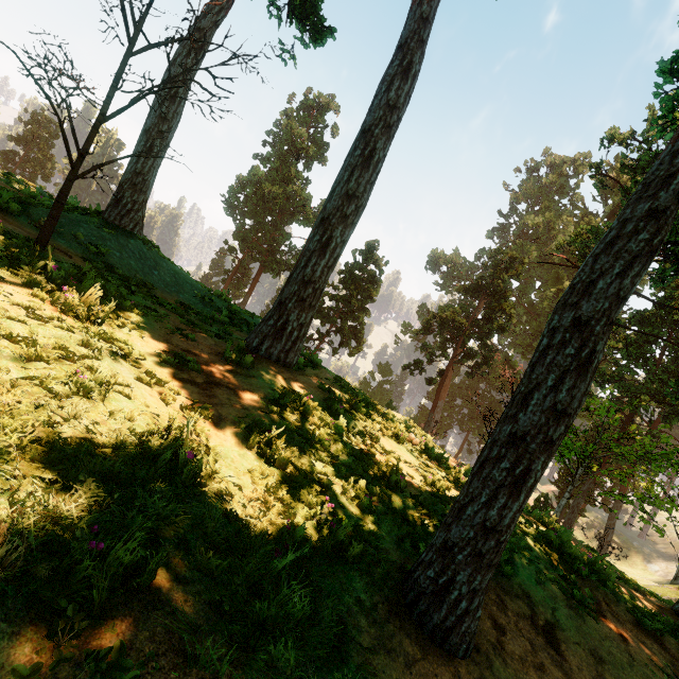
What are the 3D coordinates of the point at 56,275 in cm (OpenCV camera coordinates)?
(-472, -107, 567)

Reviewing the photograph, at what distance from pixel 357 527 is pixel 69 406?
3.64 m

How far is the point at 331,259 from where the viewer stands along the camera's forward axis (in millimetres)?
9039

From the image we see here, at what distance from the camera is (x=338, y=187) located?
8.98 meters

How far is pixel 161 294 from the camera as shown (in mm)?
10109

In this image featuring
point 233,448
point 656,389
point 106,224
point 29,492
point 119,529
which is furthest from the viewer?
point 656,389

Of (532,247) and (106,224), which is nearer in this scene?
(106,224)

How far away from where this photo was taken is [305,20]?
15.0 m

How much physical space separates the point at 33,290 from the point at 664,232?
314 inches

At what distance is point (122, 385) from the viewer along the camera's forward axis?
4.11 meters

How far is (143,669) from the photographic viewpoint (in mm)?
1712

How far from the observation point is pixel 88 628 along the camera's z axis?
1.76 metres

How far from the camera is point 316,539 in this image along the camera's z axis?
3.91 metres

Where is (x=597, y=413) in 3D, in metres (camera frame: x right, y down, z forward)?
(18.89, 5.39, 24.83)

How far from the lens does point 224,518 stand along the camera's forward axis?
10.8 feet

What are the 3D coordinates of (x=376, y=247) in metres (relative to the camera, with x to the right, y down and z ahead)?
(4.06, -10.18, 37.66)

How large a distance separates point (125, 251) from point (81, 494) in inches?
367

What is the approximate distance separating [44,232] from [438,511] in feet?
30.6

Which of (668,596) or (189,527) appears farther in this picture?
(668,596)

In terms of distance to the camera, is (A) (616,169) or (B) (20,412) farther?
(A) (616,169)

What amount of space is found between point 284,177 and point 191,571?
5265 cm

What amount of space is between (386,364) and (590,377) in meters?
57.5

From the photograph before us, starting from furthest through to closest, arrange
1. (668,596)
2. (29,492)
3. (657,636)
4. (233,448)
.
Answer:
(668,596)
(657,636)
(233,448)
(29,492)
